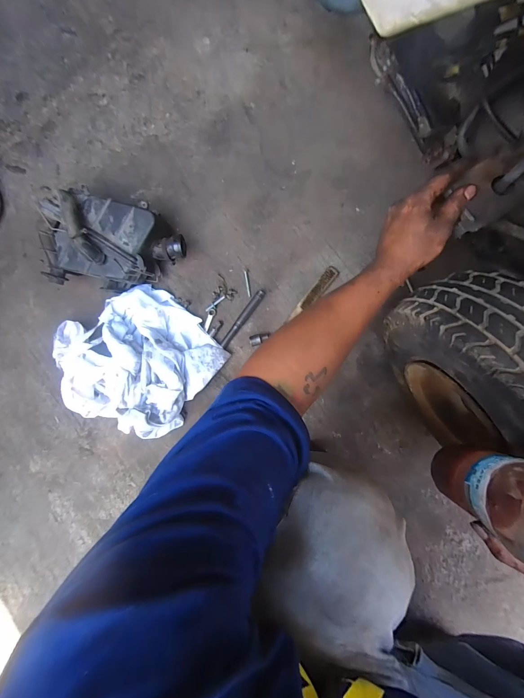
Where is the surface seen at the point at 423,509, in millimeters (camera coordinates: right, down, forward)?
(313, 311, 584)

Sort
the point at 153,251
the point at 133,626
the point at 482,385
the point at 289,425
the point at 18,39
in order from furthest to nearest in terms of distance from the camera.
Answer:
the point at 18,39 > the point at 153,251 > the point at 482,385 > the point at 289,425 > the point at 133,626

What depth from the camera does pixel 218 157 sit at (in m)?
0.650

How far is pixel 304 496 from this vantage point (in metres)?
0.238

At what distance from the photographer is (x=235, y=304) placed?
2.087 ft

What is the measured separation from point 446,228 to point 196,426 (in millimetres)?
341

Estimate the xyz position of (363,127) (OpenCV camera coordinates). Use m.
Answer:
(0.209, -0.457, 0.623)

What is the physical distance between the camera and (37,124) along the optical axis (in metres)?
0.673

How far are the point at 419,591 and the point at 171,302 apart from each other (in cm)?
75.0

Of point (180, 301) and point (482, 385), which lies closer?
point (482, 385)

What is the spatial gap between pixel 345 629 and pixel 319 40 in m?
0.928

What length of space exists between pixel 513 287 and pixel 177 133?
2.292ft

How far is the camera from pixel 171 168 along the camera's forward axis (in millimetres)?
662

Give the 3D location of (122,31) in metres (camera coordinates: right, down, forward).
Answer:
(-0.303, -0.690, 0.654)

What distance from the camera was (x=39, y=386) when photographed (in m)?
0.673

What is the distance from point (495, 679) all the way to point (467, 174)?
0.553m

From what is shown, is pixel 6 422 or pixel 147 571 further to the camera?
pixel 6 422

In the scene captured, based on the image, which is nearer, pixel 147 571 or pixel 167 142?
pixel 147 571

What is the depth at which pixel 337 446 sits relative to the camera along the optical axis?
23.51 inches

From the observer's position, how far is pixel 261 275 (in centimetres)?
63.4

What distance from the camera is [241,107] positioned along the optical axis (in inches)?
25.42

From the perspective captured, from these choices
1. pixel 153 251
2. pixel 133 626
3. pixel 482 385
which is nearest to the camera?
pixel 133 626

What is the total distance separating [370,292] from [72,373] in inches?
23.46
